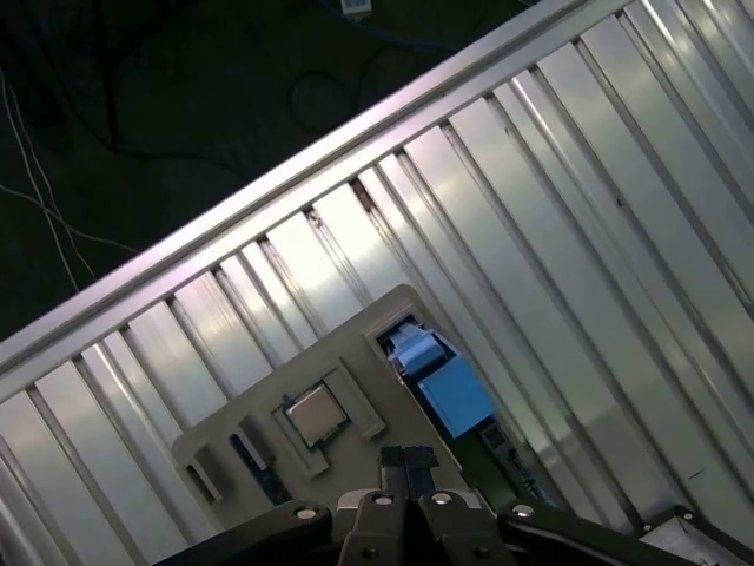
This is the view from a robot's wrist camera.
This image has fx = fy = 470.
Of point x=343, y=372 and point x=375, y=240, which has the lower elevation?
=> point x=375, y=240
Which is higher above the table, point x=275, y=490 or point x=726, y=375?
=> point x=275, y=490
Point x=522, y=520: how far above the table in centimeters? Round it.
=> 24 cm
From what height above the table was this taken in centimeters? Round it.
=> 34 cm
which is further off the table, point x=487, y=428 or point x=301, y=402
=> point x=487, y=428
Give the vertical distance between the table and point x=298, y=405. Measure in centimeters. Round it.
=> 2 cm
